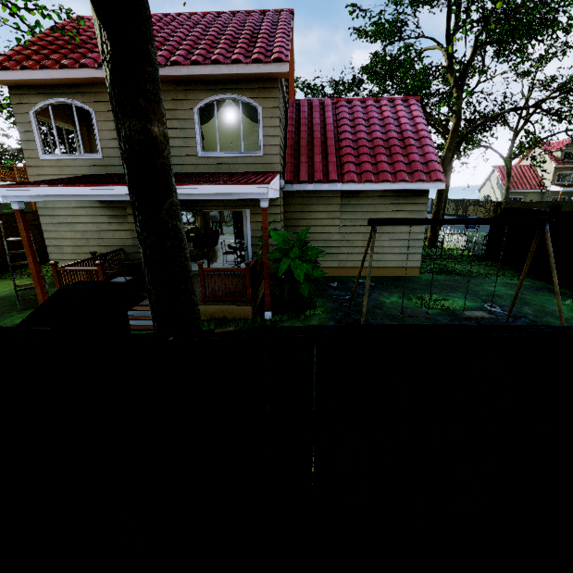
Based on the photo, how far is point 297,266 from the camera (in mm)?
6326

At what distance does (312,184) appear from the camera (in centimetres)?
971

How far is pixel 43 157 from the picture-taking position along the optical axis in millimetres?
9305

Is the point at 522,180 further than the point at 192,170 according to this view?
Yes

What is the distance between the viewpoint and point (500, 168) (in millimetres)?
40948

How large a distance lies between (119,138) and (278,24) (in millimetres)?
10503

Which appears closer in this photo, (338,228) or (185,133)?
(185,133)

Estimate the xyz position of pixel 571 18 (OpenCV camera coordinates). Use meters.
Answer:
(10.48, -9.88, 10.67)

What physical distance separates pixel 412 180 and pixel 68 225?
11.4 m

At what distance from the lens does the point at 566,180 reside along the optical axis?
37.9 m

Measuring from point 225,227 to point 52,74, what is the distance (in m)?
23.0

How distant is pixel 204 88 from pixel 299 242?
19.3 feet

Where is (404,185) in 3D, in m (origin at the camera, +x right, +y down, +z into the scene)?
(3.83, -3.30, 9.57)

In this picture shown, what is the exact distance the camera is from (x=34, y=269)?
23.8 ft

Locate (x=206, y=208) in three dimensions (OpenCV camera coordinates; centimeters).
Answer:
(-255, -251, 951)

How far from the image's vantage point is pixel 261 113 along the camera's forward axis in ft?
28.2

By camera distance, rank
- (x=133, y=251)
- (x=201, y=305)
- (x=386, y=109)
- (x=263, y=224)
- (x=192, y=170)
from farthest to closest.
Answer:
(x=386, y=109), (x=133, y=251), (x=192, y=170), (x=201, y=305), (x=263, y=224)

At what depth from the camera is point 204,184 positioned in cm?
623

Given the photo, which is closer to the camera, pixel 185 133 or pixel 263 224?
pixel 263 224

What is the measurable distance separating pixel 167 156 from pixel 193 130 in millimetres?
7550

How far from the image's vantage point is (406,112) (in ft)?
37.2

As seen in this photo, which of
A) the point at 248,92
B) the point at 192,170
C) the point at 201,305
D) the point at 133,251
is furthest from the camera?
the point at 133,251

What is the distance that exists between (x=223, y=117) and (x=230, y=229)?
1813cm
